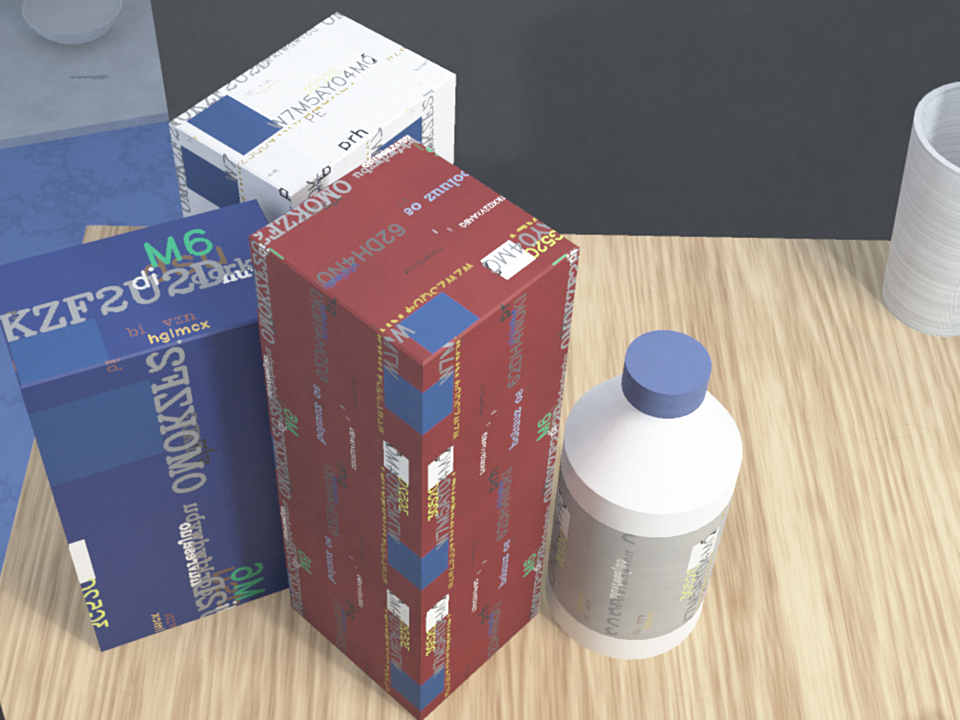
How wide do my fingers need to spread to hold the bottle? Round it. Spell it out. six centimetres
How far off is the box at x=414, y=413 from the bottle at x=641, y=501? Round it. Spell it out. twelve centimetres
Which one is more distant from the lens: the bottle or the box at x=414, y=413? the bottle
